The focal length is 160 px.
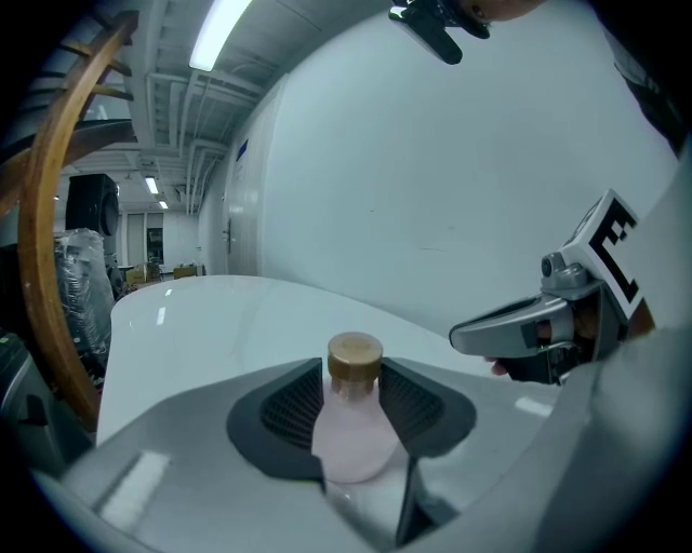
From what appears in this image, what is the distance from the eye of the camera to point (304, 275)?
592mm

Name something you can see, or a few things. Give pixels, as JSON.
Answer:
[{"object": "small container", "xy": [351, 432]}]

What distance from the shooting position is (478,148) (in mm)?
226

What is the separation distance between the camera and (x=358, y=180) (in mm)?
410

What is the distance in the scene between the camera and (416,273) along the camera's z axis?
34.5 centimetres

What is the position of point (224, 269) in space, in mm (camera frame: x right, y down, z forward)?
(-1298, -89, 1474)

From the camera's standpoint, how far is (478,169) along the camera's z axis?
0.777ft

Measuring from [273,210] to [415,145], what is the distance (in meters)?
0.651

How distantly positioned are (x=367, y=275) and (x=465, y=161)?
0.347 metres

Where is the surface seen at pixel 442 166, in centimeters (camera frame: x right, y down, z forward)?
(19.7, -23.4, 27.9)

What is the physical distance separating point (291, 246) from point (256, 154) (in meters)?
0.778

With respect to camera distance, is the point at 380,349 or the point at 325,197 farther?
the point at 325,197

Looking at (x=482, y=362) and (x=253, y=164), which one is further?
(x=253, y=164)

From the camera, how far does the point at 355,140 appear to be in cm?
39.8

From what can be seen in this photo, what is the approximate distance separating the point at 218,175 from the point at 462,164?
8.785 feet

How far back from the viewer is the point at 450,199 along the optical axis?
28.3cm

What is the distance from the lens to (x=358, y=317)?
35.6cm

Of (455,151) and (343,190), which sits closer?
(455,151)
